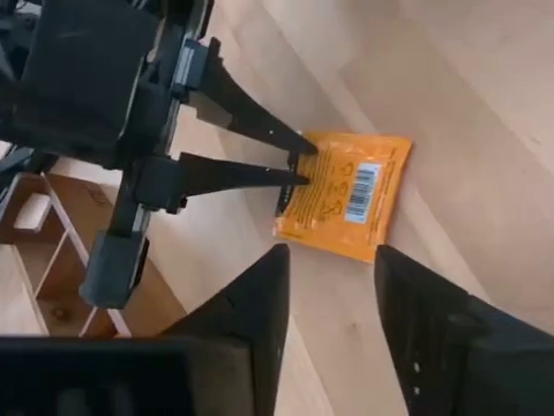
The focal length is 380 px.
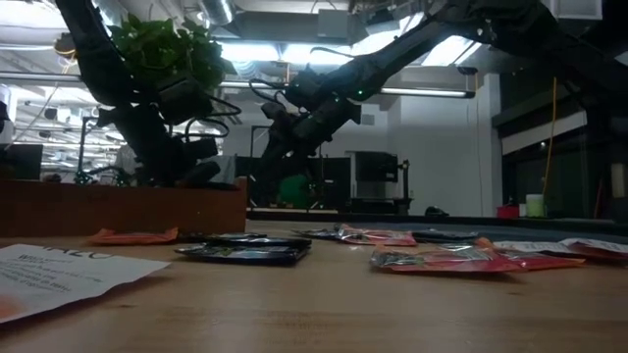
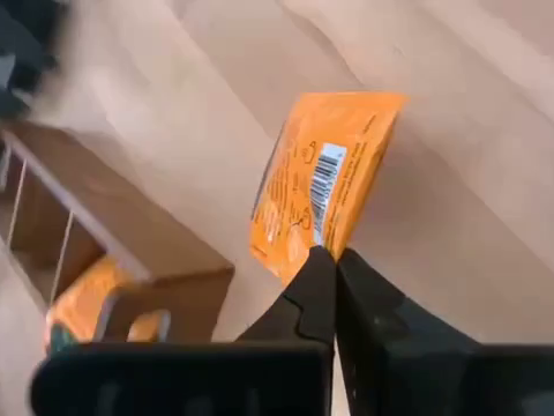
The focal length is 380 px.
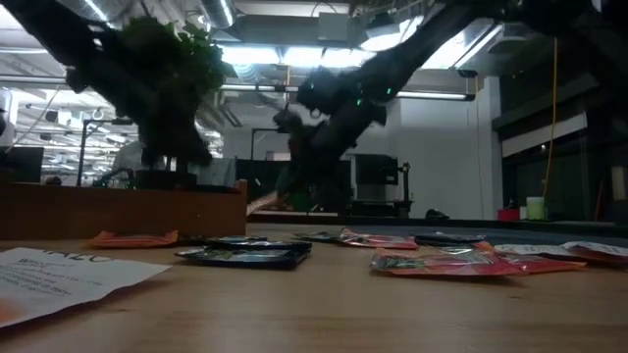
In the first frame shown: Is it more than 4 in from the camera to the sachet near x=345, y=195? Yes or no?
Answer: Yes.
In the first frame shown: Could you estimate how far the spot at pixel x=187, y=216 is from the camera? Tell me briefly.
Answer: The depth is 11 in.
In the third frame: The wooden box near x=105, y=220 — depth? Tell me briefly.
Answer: 8 in from the camera.
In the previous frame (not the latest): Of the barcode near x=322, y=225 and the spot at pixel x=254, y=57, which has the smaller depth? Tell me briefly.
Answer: It's the barcode near x=322, y=225.
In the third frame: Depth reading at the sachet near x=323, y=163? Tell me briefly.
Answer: 4 in or so.
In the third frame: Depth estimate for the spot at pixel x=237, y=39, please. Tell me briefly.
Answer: Looks like 8 in.
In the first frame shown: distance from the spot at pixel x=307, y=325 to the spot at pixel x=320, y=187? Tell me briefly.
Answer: Around 3 in, point to point.
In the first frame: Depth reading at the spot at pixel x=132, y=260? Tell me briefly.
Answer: 7 in, roughly.
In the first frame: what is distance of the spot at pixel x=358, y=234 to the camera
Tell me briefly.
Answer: It's about 7 in away.
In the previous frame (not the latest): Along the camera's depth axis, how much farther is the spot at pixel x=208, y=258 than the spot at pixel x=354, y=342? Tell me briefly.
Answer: by 4 in
